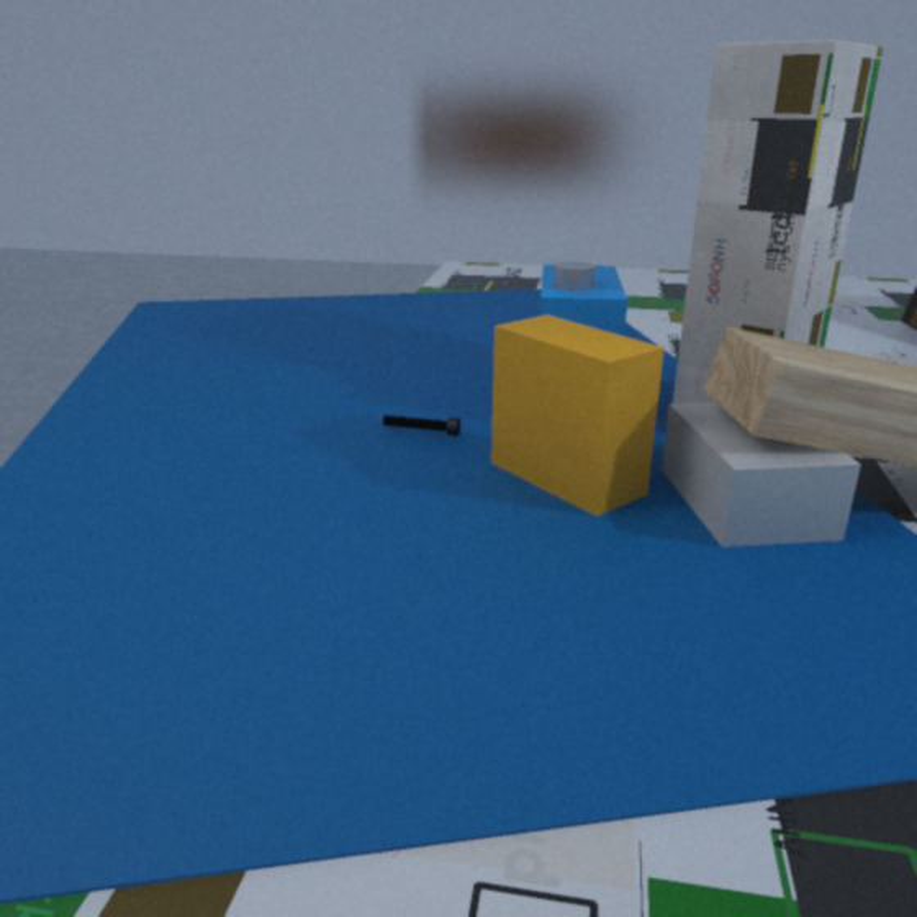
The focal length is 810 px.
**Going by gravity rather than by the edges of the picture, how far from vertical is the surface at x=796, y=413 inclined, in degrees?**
0°.

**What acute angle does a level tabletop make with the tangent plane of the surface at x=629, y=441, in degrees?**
90°.

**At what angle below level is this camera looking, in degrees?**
24°.

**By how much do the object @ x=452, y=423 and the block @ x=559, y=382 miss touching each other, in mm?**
32 mm.

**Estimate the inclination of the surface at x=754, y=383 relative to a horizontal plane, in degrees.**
77°.

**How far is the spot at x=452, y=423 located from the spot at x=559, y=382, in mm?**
87 mm.

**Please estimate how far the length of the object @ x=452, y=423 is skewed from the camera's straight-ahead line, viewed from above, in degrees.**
77°.

